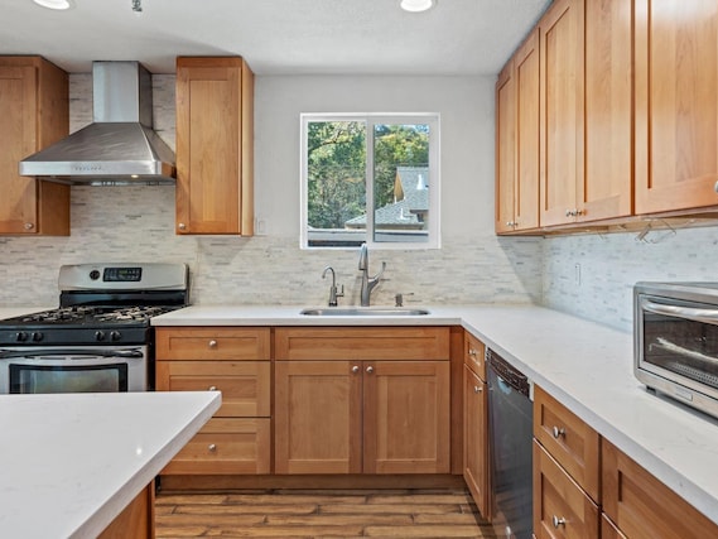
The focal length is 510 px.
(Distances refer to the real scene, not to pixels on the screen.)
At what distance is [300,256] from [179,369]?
99cm

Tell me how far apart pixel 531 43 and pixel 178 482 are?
2829mm

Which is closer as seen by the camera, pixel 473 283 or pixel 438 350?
pixel 438 350

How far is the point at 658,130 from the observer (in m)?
1.34

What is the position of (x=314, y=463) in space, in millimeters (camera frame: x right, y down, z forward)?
(-227, 1003, 2652)

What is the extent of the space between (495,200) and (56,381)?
261 centimetres

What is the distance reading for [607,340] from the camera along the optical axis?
6.31 feet

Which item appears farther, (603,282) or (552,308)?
(552,308)

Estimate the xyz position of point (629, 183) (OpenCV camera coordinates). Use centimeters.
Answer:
(80, -25, 150)

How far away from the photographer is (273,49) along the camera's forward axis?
9.15 ft

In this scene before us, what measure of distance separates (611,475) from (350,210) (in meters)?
2.48

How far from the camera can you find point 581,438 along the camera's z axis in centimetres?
119

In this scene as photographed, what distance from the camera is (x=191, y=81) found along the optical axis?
2919 mm

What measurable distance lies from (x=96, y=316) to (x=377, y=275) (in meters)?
1.59

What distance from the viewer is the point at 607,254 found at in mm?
2314

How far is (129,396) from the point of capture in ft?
3.83

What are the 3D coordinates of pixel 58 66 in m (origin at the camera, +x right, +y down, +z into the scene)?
(-1.79, -1.21, 3.11)

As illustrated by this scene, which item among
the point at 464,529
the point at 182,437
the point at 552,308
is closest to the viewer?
the point at 182,437

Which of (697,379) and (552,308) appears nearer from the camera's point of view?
(697,379)

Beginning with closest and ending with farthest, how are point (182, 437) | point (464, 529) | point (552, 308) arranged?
1. point (182, 437)
2. point (464, 529)
3. point (552, 308)

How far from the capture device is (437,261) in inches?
127

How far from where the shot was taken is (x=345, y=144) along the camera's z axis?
10.9 ft

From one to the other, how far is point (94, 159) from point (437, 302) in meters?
2.11
